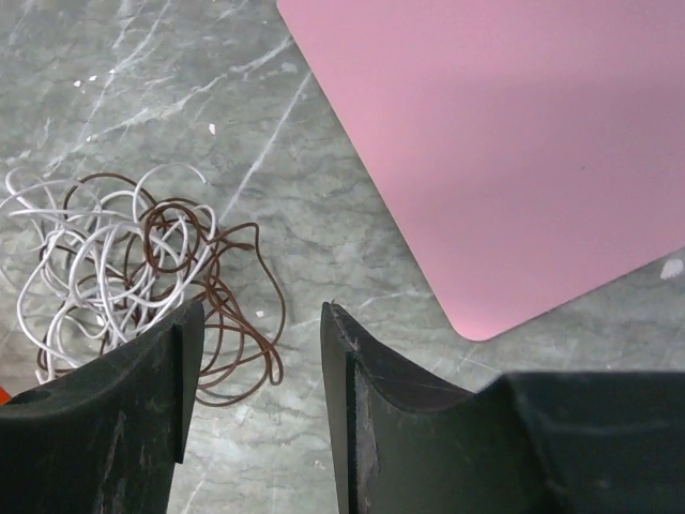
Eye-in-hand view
The gap between the jaw tips and the pink clipboard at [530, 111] is about 17.7 cm.
